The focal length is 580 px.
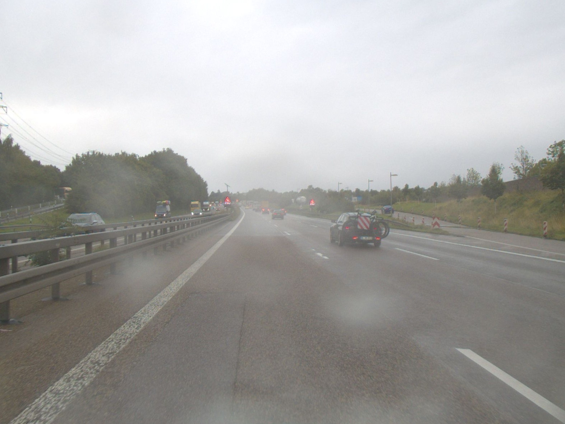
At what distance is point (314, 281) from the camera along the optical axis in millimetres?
12863

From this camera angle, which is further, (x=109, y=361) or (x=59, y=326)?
(x=59, y=326)

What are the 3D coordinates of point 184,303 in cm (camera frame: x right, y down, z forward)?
(-162, 144, 952)

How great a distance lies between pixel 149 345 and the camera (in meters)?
6.63

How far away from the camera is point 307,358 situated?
20.0ft

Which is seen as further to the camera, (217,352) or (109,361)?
(217,352)

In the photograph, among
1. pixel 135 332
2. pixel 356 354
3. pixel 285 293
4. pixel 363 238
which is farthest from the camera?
pixel 363 238

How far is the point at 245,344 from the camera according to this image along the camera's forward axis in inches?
261

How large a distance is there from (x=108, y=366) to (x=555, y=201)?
56268mm

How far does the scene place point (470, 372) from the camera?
5508 mm

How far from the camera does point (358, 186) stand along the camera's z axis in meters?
23.3

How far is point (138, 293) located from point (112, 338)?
377 cm

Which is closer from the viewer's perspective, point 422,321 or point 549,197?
point 422,321

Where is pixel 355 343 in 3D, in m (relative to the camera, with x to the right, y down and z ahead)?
(0.85, 1.47, 6.84)

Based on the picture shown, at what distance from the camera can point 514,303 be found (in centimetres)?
1004

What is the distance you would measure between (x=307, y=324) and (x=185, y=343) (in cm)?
186

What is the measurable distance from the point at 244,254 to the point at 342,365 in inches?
581

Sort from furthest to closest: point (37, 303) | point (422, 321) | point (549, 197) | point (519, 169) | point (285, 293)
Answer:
1. point (519, 169)
2. point (549, 197)
3. point (285, 293)
4. point (37, 303)
5. point (422, 321)

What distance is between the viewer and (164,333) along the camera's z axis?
7.27 meters

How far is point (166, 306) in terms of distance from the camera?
9251 mm

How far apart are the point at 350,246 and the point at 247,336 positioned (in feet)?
55.4

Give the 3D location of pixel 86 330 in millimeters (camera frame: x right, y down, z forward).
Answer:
(-2495, 1436, 7319)

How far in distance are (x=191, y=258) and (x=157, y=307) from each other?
372 inches
